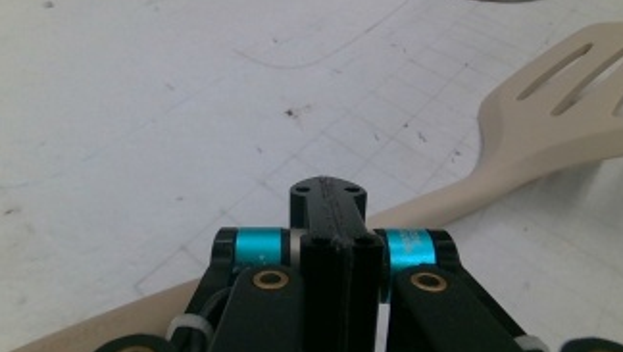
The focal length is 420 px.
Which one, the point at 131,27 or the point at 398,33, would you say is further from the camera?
the point at 398,33

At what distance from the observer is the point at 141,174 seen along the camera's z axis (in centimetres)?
15.4

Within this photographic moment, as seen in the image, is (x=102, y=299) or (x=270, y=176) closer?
(x=102, y=299)

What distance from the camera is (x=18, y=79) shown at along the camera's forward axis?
0.180 m

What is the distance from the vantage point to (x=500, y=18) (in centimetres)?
27.5

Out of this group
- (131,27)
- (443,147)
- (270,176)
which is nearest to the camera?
(270,176)

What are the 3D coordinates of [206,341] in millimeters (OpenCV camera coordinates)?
(-16, 24, 60)

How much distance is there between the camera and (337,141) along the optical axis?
0.593 ft

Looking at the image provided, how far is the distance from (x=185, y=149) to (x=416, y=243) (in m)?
0.114

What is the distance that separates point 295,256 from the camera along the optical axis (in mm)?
77

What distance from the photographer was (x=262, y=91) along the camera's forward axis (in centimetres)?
19.7

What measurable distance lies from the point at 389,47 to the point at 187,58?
0.357 ft

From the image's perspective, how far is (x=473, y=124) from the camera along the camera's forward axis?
201mm

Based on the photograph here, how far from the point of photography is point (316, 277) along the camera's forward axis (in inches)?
2.91

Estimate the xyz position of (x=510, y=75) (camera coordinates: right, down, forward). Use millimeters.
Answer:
(105, -53, 231)

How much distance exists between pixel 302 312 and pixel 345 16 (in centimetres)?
22.5

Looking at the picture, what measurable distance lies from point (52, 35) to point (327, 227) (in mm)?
202

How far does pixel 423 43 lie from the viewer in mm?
243

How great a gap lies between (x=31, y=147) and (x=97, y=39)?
0.255 ft

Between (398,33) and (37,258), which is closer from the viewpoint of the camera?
(37,258)

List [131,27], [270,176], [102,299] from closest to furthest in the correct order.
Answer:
[102,299], [270,176], [131,27]

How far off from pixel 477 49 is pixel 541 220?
11.9 cm

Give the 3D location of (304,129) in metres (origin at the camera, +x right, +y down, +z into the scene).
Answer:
(-0.003, -0.020, 0.183)
